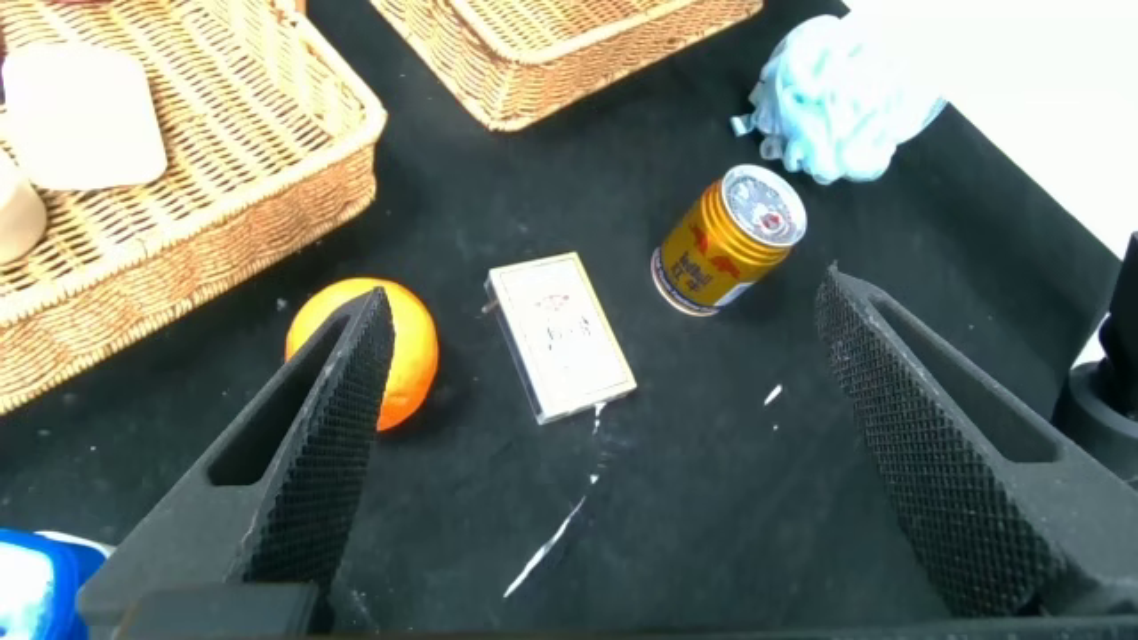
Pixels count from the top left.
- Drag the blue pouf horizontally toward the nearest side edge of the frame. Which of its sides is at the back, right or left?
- Left
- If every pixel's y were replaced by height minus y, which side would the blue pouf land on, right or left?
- Right
